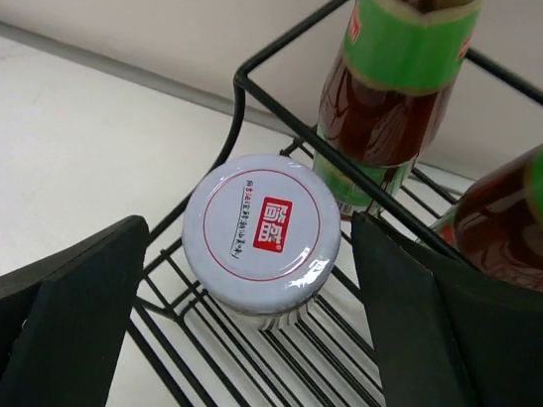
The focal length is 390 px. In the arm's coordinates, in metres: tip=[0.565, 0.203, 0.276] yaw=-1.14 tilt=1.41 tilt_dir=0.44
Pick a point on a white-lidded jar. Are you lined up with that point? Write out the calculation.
White-lidded jar: at (263, 233)
Going straight down, the gripper lands at: (248, 222)
Offset right in the picture ≈ 0.006 m
Offset up in the picture ≈ -0.005 m
Picture right, in the arm's axes = (cos(yaw), sin(yaw)) = (cos(-1.14), sin(-1.14)) = (0.418, -0.909)
Picture up, in the arm's axes = (-sin(yaw), cos(yaw)) = (0.909, 0.418)
Move = offset right · picture right + offset up · picture up = 0.006 · (0.418, -0.909) + (-0.005) · (0.909, 0.418) = (-0.002, -0.008) m
Goal = tip + move = (0.565, 0.203) + (-0.002, -0.008) = (0.563, 0.195) m
Distance to move = √((-0.002)² + (-0.008)²) = 0.008 m
Lined up (within 0.02 m)? 0.008 < 0.02, so yes
